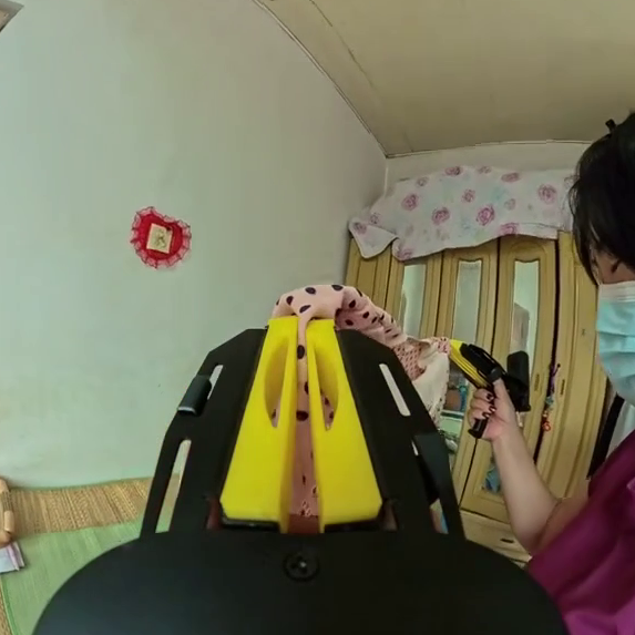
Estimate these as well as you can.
Give the depth of the point at [28, 408] relative to the camera. Somewhere near 106.8cm.
The point at [58, 481] — depth? Estimated at 115.3cm.
What distance is there between the point at [502, 310] and the point at [471, 327]? About 32.8cm.
Please report the distance between the lens and the point at [502, 310]. Around 255.2cm.
From where this photo was taken, how far away is the point at [471, 327]? 267.6cm, roughly.
